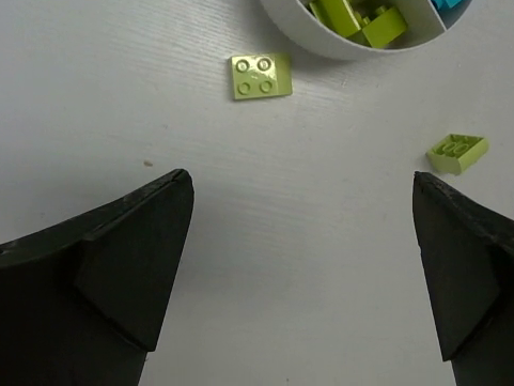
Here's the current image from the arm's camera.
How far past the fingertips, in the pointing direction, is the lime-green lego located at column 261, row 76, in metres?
Roughly 0.147 metres
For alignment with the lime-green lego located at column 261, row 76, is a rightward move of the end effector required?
Nope
